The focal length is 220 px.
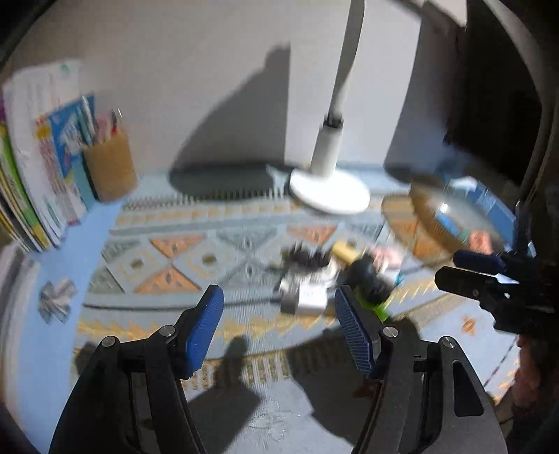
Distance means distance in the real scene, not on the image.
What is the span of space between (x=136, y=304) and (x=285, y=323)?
166 millimetres

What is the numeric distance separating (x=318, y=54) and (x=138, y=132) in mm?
373

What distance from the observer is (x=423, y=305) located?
230 millimetres

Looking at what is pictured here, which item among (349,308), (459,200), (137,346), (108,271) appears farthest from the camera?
(459,200)

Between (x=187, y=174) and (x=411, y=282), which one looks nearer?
(x=411, y=282)

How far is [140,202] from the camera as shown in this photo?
12.64 inches

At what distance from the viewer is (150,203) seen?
32.2cm

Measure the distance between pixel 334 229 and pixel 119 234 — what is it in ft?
1.085

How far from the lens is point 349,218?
34.8 centimetres

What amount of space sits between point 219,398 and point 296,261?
161mm

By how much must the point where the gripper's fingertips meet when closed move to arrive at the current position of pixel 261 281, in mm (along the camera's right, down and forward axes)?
(-18, 20, 110)

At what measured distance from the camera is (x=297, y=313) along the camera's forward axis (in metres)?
0.209

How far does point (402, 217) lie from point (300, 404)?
0.374m

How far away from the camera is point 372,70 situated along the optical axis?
0.317m

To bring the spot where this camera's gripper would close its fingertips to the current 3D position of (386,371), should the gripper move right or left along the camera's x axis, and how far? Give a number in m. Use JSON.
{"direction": "right", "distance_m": 0.035}

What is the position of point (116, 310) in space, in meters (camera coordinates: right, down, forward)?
(-0.180, 0.086, 0.180)

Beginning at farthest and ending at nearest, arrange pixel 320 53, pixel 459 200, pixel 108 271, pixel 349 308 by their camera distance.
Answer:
pixel 459 200
pixel 320 53
pixel 108 271
pixel 349 308

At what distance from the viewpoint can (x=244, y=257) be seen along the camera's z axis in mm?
264

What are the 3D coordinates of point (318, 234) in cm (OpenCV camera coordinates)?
(6.0, 0.1, 31.1)

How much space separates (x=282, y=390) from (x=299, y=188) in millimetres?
307

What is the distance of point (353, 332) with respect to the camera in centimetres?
8.3

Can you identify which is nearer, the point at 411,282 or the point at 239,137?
the point at 411,282

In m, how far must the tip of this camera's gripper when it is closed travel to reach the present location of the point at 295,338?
0.096

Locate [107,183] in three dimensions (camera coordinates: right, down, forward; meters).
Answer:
(-0.309, -0.091, 0.293)

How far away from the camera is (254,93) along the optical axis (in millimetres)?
331

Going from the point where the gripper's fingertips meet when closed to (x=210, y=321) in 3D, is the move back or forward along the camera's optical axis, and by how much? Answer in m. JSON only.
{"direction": "back", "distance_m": 0.037}

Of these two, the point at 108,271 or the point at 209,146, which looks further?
the point at 209,146
